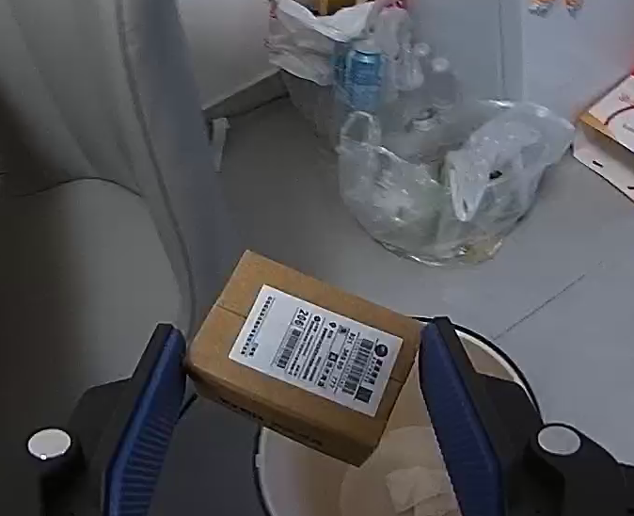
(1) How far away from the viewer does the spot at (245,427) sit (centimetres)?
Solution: Close to 94.3 centimetres.
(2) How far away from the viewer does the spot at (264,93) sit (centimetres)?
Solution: Close to 137.4 centimetres.
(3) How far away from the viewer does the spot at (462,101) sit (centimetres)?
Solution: Close to 105.6 centimetres.
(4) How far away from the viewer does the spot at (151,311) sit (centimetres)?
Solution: Close to 57.3 centimetres.
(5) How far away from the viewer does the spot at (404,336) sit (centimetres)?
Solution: Close to 12.6 centimetres.
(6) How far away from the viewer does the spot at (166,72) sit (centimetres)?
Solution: Close to 37.8 centimetres.
